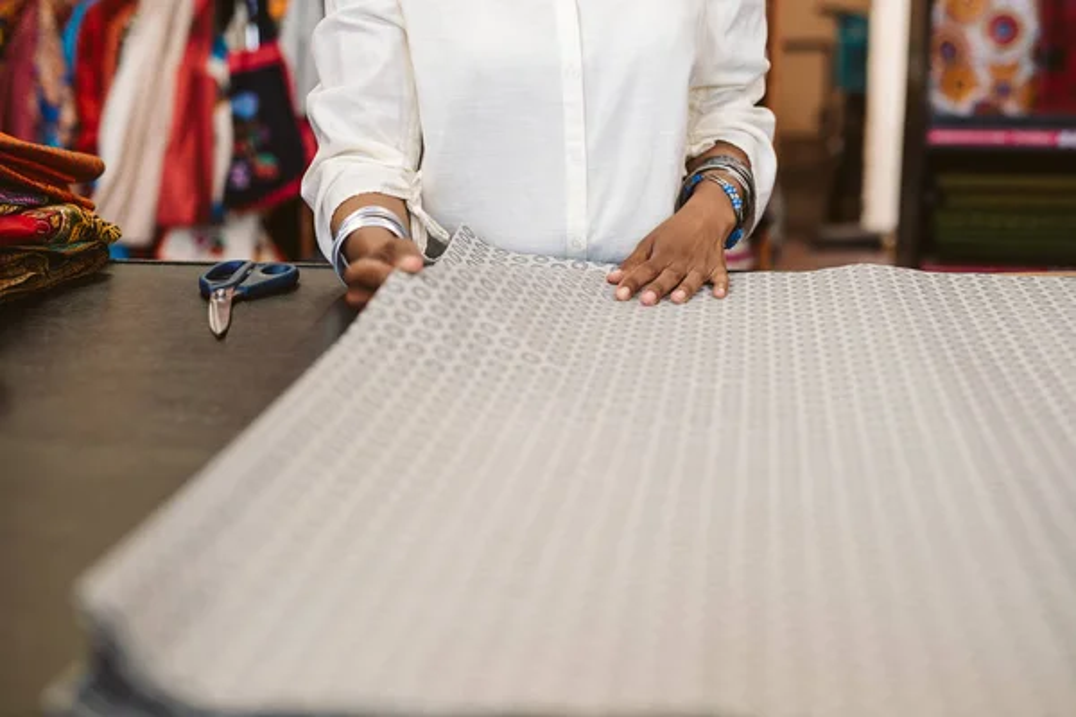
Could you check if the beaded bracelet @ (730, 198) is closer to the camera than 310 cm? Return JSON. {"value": true}
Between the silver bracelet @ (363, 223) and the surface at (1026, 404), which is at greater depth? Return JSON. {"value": "silver bracelet @ (363, 223)"}
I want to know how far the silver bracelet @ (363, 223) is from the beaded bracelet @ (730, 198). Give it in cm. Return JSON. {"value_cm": 44.5}
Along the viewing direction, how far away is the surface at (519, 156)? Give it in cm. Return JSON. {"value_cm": 209.6}
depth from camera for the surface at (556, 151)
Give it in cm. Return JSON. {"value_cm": 208.9}
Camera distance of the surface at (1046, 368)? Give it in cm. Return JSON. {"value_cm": 160.6}
